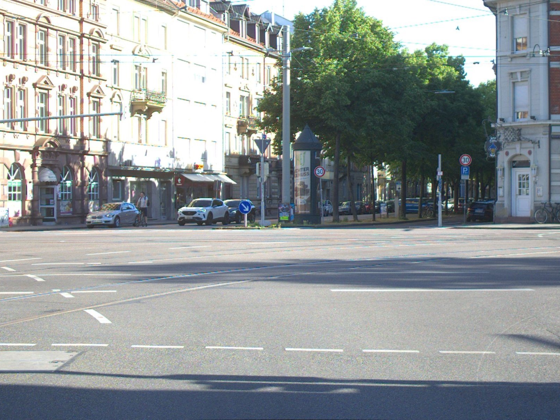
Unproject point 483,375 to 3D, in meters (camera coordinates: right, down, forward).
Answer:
(1.64, 1.33, 9.67)

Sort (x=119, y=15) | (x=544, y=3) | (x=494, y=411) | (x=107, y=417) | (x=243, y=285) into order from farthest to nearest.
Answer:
(x=119, y=15), (x=544, y=3), (x=243, y=285), (x=494, y=411), (x=107, y=417)

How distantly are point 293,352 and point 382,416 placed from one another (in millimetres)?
2948

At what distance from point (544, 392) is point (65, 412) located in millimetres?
3578

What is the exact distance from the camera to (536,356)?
35.5 ft

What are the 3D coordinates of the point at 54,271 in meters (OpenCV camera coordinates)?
(-3.84, 1.04, 20.43)

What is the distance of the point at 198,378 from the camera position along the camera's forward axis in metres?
9.29

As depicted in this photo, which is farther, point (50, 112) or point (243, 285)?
point (50, 112)

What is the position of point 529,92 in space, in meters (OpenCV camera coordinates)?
(12.27, -5.74, 58.86)

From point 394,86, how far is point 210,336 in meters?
58.8

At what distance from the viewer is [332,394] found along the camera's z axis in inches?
339

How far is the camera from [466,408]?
27.1 feet

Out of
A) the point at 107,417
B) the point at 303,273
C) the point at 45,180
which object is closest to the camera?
the point at 107,417

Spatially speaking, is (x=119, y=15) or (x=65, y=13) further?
(x=119, y=15)

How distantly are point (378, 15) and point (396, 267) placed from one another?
49.7 meters

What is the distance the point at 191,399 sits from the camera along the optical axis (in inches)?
330

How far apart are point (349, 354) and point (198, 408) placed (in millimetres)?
2866

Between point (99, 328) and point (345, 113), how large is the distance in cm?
5665

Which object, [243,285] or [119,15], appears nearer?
[243,285]

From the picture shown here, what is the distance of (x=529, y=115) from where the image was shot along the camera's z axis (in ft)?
194

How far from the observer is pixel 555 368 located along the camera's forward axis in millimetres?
10172

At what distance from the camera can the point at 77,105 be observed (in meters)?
71.8

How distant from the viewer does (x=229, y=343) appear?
11226mm
